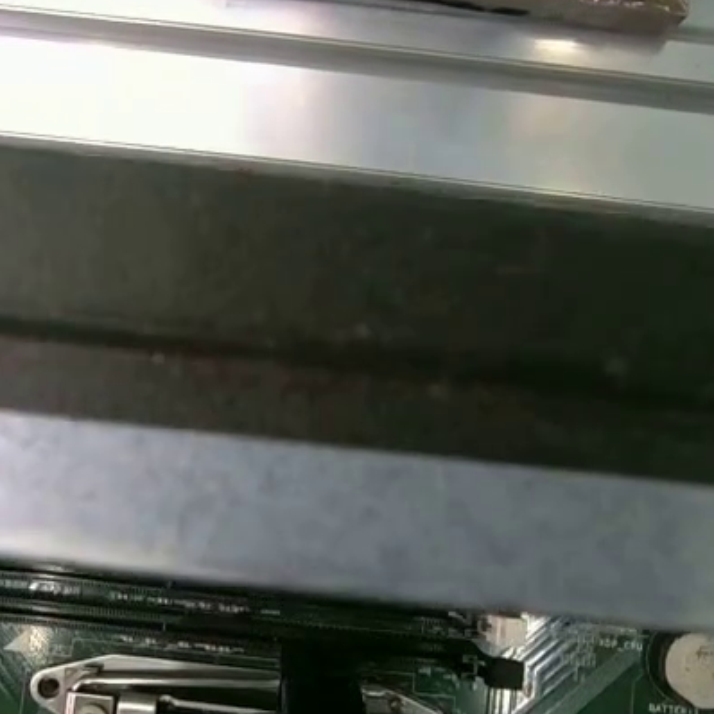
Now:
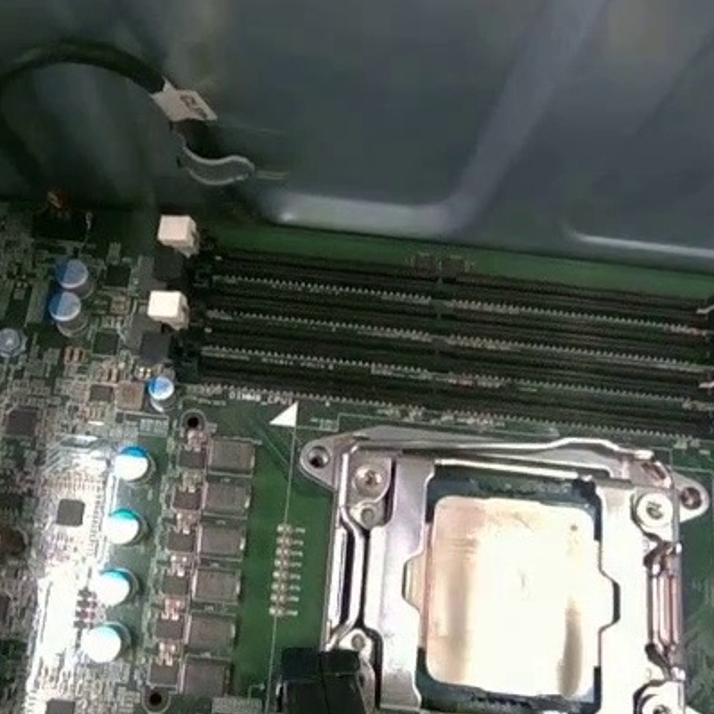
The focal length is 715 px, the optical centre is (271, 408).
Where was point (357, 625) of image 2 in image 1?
out of view
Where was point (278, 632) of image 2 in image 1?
out of view
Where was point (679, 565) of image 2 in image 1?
out of view
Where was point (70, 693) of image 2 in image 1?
out of view
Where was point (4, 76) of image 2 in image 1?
out of view
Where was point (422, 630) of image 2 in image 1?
out of view
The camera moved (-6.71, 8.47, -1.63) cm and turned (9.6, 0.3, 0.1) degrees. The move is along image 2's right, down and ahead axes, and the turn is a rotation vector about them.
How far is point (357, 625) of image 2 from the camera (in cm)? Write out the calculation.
In image 1: out of view, so can't triangulate
Estimated depth: about 16.4 cm
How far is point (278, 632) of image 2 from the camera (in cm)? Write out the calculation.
In image 1: out of view, so can't triangulate
Estimated depth: about 16.7 cm
